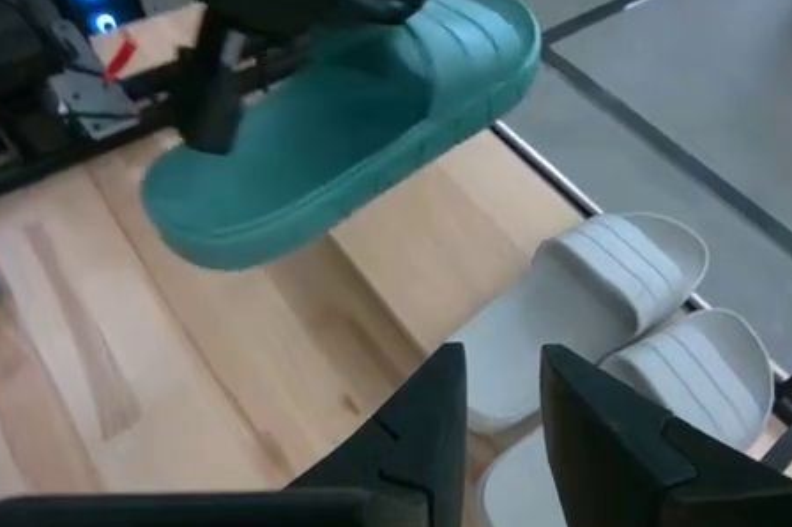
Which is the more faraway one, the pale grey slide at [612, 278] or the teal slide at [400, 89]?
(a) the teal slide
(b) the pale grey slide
(b) the pale grey slide
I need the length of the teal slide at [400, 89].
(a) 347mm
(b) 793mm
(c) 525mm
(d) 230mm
(d) 230mm
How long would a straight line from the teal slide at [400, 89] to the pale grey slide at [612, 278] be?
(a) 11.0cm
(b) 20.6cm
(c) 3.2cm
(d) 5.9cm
(b) 20.6cm
